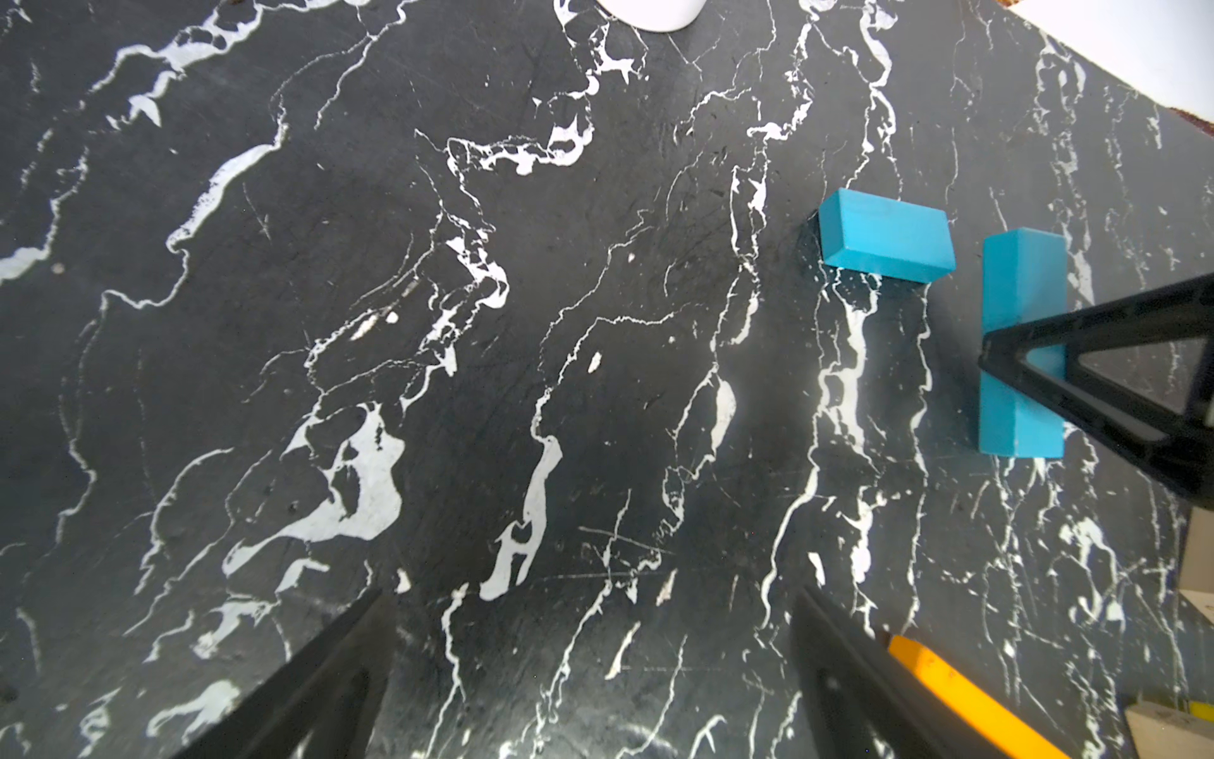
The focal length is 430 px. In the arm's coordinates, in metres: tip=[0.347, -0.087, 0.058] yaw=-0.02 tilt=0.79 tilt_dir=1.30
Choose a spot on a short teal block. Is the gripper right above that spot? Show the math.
Short teal block: at (882, 235)
Where the gripper would land: (558, 576)
Gap right in the picture ≈ 0.140 m
Gap up in the picture ≈ 0.130 m
Picture right, in the arm's axes = (cos(yaw), sin(yaw)) = (cos(-0.02), sin(-0.02)) = (1.000, -0.020)
Picture up, in the arm's axes = (-sin(yaw), cos(yaw)) = (0.020, 1.000)
Move = gap right × picture right + gap up × picture up = 0.140 × (1.000, -0.020) + 0.130 × (0.020, 1.000) = (0.143, 0.127) m
New position = tip + move = (0.347, -0.087) + (0.143, 0.127) = (0.490, 0.040) m
Distance to move = √(0.143² + 0.127²) = 0.191 m
Lined up (within 0.02 m)? 0.191 ≥ 0.02, so no
